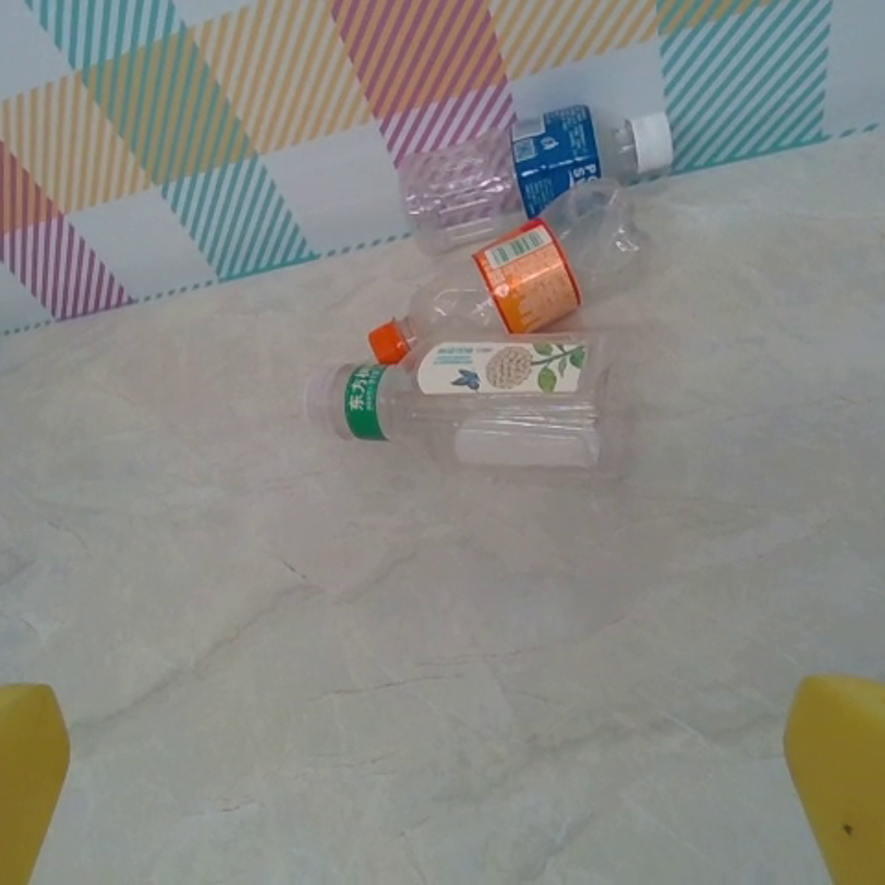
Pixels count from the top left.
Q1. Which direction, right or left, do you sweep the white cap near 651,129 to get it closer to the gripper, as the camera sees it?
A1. Left.

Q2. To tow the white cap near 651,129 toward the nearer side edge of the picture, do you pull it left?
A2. No.

